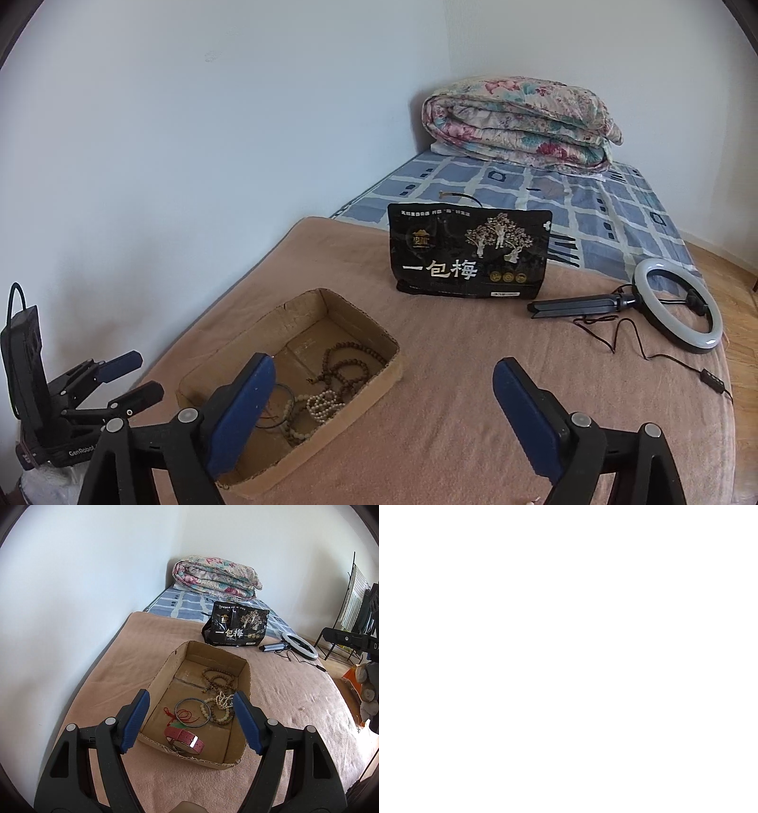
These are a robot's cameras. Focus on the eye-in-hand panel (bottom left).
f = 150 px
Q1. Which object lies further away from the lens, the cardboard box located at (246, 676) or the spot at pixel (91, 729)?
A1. Between the cardboard box located at (246, 676) and the spot at pixel (91, 729), the one lying at greater depth is the cardboard box located at (246, 676).

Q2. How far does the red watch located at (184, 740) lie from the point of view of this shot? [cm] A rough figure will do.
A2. Along the camera's viewing axis, the red watch located at (184, 740) is 17 cm out.

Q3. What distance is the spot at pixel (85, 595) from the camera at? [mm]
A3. The distance between the lens and the spot at pixel (85, 595) is 247 mm.

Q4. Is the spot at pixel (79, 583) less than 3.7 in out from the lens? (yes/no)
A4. no

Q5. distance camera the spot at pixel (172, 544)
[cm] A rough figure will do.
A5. Relative to the camera, the spot at pixel (172, 544) sits at a depth of 92 cm.

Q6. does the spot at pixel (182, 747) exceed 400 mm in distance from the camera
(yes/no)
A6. no

